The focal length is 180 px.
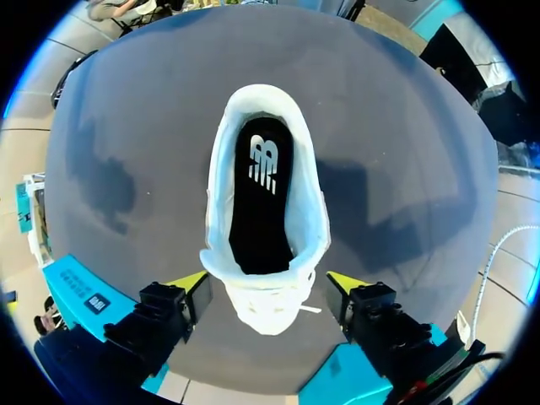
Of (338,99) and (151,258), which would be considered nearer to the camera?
(338,99)

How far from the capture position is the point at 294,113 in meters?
0.11

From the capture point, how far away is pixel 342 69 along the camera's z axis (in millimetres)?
193

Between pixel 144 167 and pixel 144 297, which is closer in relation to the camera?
pixel 144 297

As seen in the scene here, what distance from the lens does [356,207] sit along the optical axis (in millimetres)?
225

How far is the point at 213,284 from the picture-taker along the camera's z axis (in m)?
0.25

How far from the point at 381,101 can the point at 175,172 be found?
327 millimetres

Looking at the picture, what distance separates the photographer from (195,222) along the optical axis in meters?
0.23

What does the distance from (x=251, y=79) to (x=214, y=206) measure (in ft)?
0.62

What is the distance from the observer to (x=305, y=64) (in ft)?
0.64

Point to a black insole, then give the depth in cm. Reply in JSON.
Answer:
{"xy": [259, 198], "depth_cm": 18.4}

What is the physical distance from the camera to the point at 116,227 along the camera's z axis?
0.24 metres

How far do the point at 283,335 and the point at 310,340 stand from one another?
0.188 feet

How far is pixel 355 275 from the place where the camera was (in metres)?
0.24

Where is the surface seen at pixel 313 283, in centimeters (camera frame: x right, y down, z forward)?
(6.7, 11.5, 24.3)

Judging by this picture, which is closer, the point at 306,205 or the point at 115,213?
the point at 306,205

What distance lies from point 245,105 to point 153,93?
23.3 centimetres

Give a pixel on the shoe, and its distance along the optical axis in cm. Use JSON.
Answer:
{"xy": [267, 303], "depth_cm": 15.9}

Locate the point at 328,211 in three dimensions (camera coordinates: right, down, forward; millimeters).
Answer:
(79, 6, 226)
